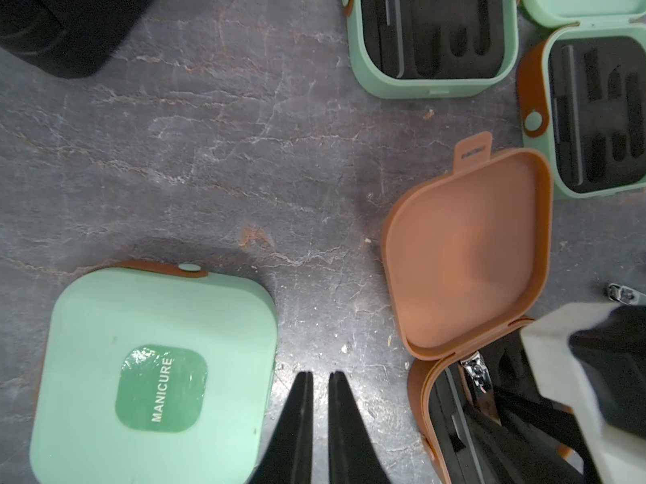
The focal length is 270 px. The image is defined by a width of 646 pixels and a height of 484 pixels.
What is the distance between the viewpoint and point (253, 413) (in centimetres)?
14.4

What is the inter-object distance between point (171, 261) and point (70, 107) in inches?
3.72

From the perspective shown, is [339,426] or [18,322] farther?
[18,322]

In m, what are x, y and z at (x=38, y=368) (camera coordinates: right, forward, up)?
(-0.157, 0.148, -0.065)

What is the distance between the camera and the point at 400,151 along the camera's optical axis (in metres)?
0.180

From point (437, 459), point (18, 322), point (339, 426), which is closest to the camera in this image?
point (339, 426)

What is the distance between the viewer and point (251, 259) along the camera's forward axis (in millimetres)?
166

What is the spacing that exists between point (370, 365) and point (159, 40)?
22.6 centimetres

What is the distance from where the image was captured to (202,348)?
0.447ft

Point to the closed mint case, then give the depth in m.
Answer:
[153, 376], 0.133 m

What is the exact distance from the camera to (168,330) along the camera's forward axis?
0.133 meters

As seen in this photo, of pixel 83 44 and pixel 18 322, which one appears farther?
pixel 18 322

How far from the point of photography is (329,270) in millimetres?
175

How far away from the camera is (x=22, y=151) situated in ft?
0.459

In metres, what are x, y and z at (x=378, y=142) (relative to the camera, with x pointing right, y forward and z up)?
(0.036, 0.176, 0.061)

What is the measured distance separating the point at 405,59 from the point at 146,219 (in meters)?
0.178

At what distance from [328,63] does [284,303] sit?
0.144m

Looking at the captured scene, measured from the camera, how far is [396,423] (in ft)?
0.624
